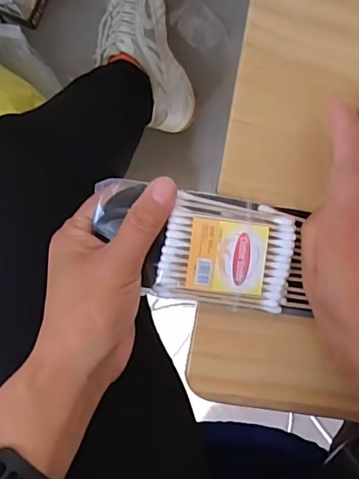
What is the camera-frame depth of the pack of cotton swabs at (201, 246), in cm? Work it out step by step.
Edge pixels: (92, 229), (300, 264)
Real size across the line of sight: about 12.0 cm
Size in the image = sqrt((300 - 92)^2 + (264 - 229)^2) = 211 px
Focal length: about 500 px
Distance = focal length * real size / size in the image = 500 * 12.0 / 211 = 28.4 cm
